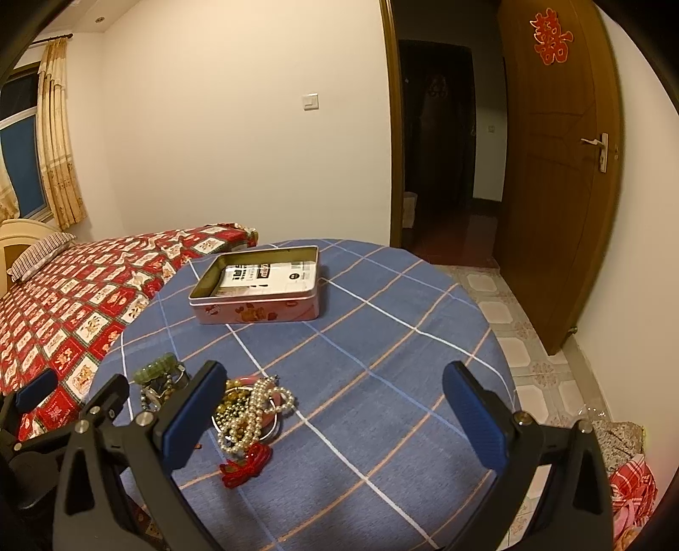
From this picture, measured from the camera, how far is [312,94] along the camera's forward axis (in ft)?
3.81

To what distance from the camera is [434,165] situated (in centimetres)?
260.1

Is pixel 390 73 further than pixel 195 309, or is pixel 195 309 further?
pixel 390 73

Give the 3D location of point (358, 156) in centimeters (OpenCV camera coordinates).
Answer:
(15.1, -75.6, 133.3)

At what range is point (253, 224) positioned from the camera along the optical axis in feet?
5.50

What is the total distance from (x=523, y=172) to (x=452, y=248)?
874 millimetres

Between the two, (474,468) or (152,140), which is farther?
(152,140)

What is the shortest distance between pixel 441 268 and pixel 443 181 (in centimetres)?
164.8

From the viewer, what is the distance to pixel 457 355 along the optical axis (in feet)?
0.90

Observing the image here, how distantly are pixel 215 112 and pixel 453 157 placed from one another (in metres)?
2.50

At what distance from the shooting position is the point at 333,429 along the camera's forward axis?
0.22m

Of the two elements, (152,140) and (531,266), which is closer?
(531,266)

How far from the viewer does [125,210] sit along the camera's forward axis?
1747 millimetres

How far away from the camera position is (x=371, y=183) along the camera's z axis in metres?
1.41

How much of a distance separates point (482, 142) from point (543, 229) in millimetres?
2070

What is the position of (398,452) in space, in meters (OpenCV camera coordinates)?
(0.058, 0.143, 0.190)

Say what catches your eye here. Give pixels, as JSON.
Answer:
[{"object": "pearl strand", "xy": [254, 413]}]

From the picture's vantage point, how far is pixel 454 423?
8.03 inches
